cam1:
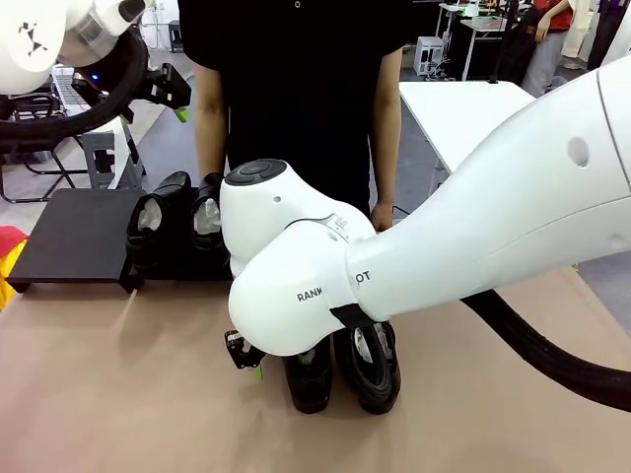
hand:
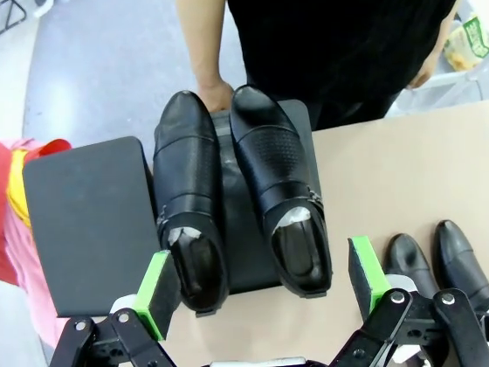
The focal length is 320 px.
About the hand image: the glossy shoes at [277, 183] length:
26.4 centimetres
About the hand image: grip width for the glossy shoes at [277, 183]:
6.9 centimetres
